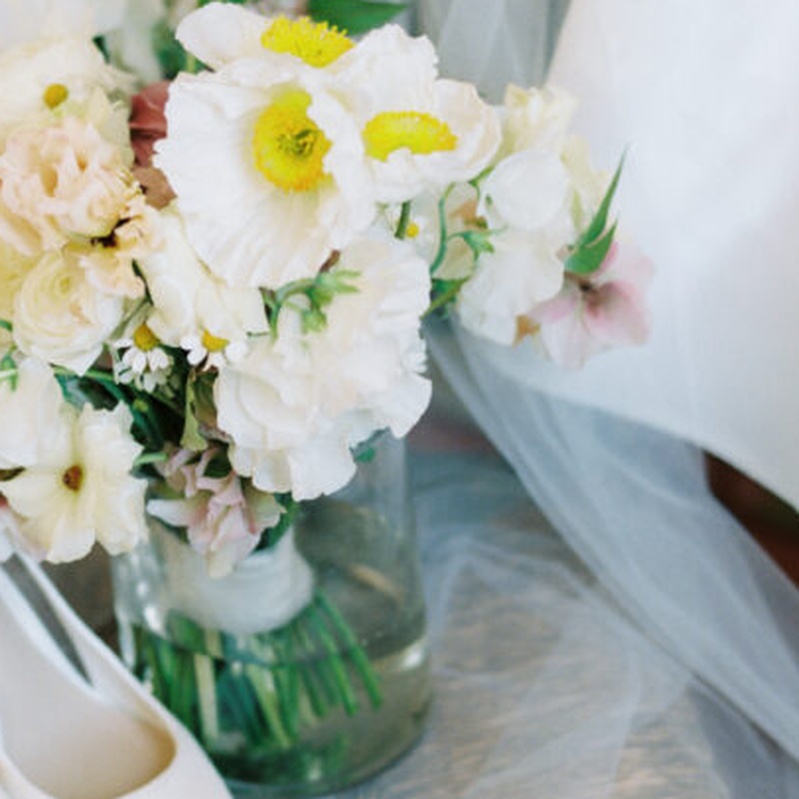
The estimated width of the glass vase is 10cm.
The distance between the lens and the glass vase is 108cm.
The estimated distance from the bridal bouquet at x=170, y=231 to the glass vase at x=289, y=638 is 19cm.
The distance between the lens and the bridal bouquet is 94cm.
